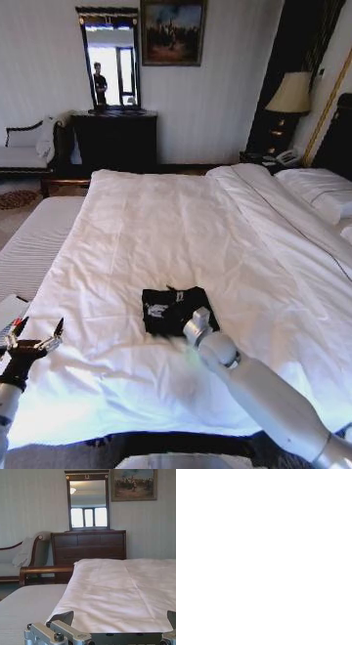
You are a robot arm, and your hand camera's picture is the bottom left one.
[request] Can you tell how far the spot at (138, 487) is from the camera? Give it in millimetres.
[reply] 3524 millimetres
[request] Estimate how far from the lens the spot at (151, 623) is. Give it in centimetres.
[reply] 48.9 centimetres
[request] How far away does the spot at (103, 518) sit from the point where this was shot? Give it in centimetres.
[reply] 359.9 centimetres
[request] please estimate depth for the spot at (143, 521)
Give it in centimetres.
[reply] 359.5 centimetres
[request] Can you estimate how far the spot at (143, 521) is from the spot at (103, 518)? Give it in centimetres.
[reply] 69.3 centimetres
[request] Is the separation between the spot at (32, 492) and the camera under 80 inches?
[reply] no
